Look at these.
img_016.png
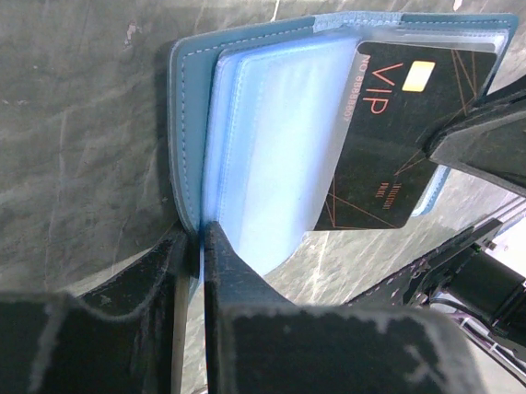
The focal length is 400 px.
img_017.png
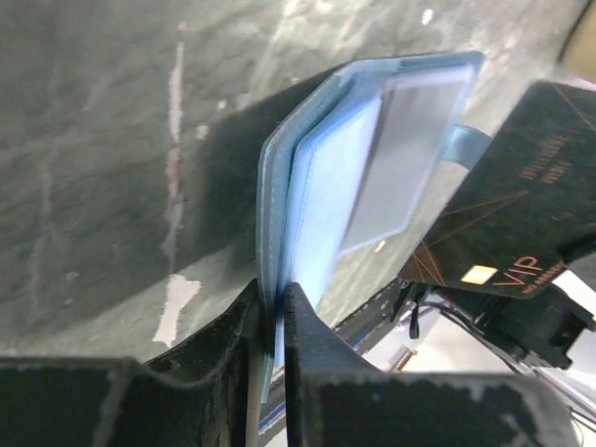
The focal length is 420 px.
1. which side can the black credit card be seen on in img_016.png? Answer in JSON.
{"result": "right"}
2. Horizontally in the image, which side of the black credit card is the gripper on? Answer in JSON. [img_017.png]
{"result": "left"}
